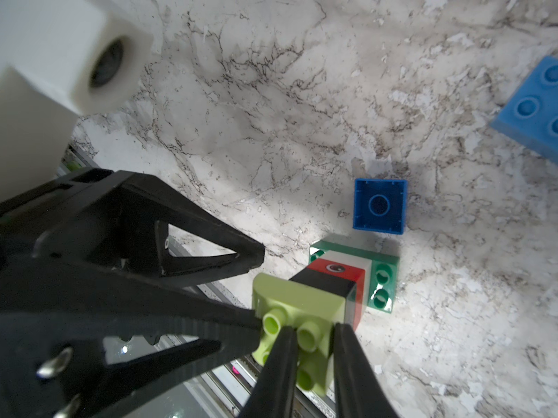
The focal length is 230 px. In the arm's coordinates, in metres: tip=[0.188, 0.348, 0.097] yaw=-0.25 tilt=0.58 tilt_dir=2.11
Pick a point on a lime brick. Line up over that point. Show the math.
Lime brick: pixel (299, 301)
Where the gripper would land: (363, 270)
Gap right in the image ≈ -0.005 m
Gap up in the image ≈ 0.014 m (measured in the arm's xy plane; from this camera angle, the point appears below the landing spot)
Image right, in the arm's axes = (cos(yaw), sin(yaw)) = (cos(-0.25), sin(-0.25)) = (0.969, -0.247)
Image up, in the arm's axes = (-sin(yaw), cos(yaw)) = (0.247, 0.969)
Move = gap right * image right + gap up * image up = -0.005 * (0.969, -0.247) + 0.014 * (0.247, 0.969) = (-0.001, 0.015) m
Goal = tip + move = (0.188, 0.348) + (-0.001, 0.015) = (0.187, 0.363) m
Length of the move = sqrt((-0.001)^2 + 0.015^2) = 0.015 m
Lined up before moving (within 0.02 m)? 0.015 < 0.02, so yes
